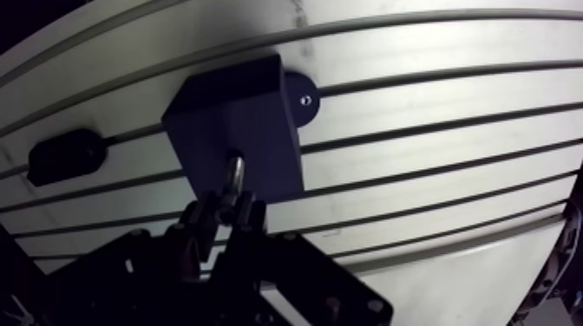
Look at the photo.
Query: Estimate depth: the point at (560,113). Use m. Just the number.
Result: 0.260
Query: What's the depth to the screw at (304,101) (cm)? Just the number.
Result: 24.7
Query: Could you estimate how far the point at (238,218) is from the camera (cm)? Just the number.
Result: 14.7
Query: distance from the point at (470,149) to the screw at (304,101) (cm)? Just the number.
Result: 17.3
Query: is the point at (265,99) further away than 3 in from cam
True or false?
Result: true
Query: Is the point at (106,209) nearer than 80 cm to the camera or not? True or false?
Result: true
